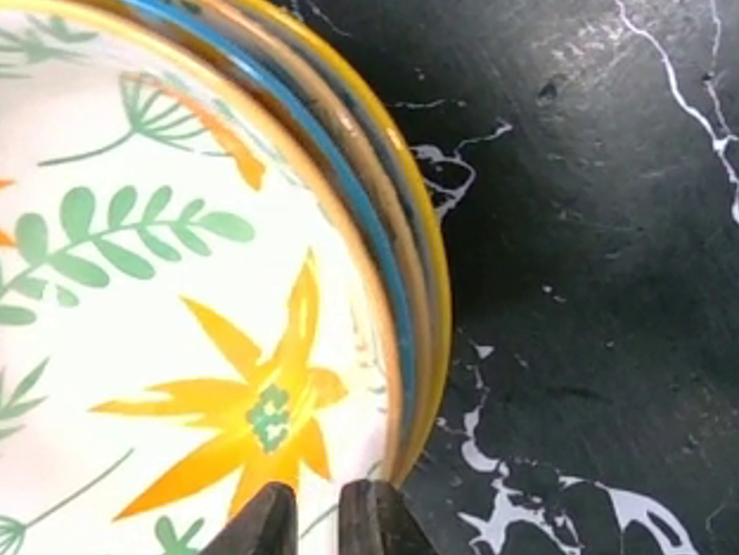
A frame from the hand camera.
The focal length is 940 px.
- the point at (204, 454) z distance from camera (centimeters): 20.1
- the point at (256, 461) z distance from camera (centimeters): 19.5
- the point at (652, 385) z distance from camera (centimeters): 21.3
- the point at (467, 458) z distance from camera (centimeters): 23.5
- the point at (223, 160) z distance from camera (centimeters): 18.6
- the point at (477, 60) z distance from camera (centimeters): 21.2
